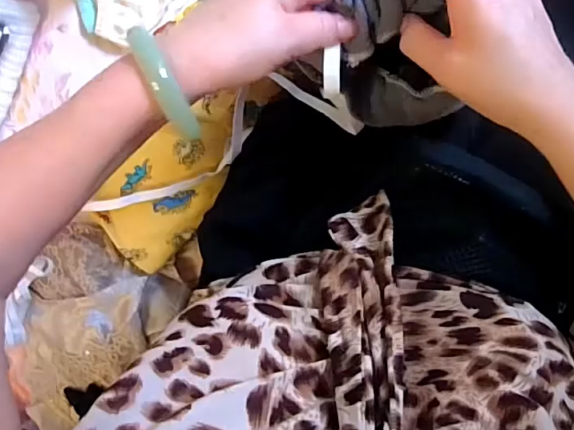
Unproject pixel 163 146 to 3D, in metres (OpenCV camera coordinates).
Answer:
(-0.129, -0.069, 0.498)

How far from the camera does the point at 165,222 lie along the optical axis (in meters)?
0.518

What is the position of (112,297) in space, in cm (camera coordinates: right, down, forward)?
(-19.1, 9.6, 51.6)

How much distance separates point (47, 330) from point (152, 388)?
389 millimetres

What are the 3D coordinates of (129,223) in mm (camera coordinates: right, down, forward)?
(-168, 13, 511)

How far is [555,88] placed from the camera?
231 mm

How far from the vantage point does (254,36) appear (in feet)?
0.825

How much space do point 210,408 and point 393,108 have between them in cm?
25.3

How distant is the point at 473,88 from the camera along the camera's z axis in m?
0.250

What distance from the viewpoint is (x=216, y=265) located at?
0.440 meters

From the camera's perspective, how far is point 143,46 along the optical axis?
0.244m

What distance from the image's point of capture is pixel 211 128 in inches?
19.30

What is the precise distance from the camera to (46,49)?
499 mm

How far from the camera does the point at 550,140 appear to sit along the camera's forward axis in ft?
0.802
